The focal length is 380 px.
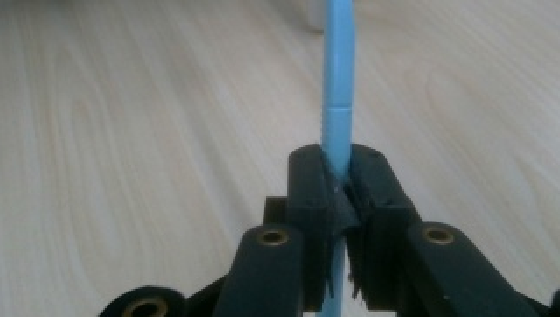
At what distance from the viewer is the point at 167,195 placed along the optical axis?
190mm

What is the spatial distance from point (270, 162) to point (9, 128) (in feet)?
0.478

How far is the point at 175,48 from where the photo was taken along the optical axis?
0.789 ft

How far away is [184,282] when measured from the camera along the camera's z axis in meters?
0.168

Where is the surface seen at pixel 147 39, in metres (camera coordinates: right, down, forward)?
(-0.084, -0.076, 0.246)

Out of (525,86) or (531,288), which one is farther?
(525,86)

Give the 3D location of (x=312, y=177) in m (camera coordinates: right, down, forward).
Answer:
(0.007, 0.004, 0.075)

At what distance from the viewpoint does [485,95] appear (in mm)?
213

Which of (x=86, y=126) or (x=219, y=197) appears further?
(x=86, y=126)

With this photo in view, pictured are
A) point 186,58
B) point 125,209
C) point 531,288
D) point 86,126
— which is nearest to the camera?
point 531,288

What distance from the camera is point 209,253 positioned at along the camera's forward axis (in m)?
0.174

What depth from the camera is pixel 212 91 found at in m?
0.221

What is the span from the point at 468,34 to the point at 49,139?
25.7cm

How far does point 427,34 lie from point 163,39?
17.0cm

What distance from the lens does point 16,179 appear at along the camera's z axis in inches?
7.80

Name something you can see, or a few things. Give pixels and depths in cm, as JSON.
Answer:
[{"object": "blue shaft", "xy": [336, 46], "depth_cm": 7.5}]

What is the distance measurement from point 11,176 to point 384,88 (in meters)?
0.204

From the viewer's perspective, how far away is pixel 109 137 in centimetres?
20.8
